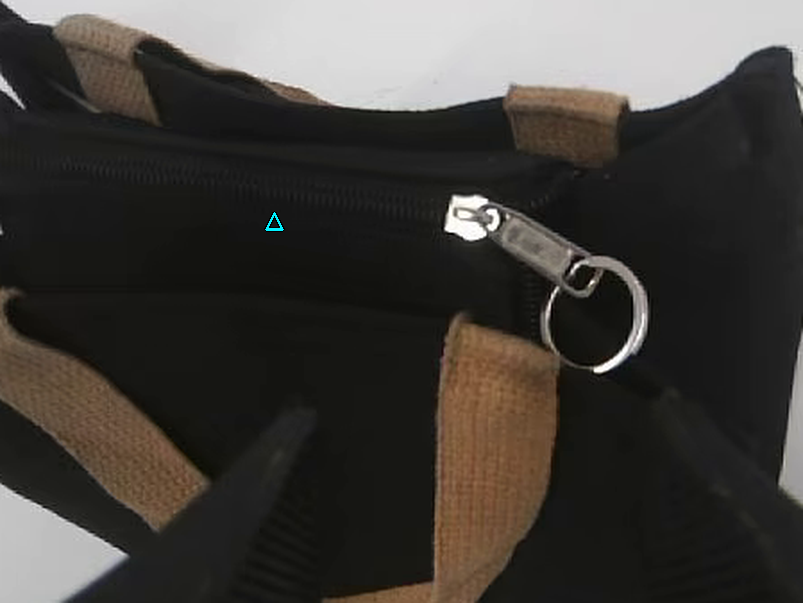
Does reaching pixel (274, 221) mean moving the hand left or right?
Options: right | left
left
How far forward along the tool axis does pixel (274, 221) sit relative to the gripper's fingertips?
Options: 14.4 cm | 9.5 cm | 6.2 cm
6.2 cm
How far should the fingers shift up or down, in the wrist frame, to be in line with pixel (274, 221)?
Up by 1.6 cm.
